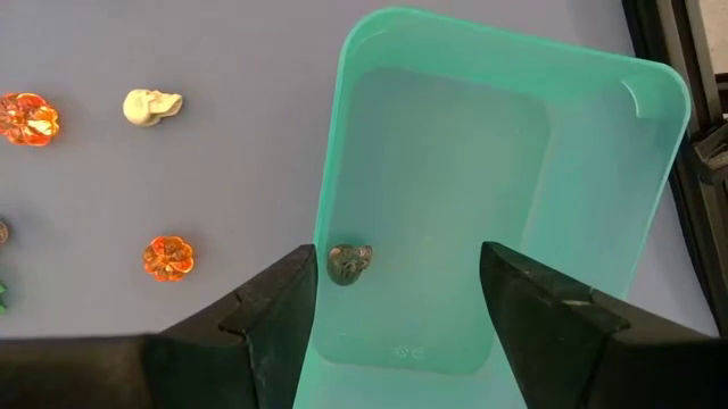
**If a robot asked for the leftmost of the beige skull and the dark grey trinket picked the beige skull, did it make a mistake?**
no

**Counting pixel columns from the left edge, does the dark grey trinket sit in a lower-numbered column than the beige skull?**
no

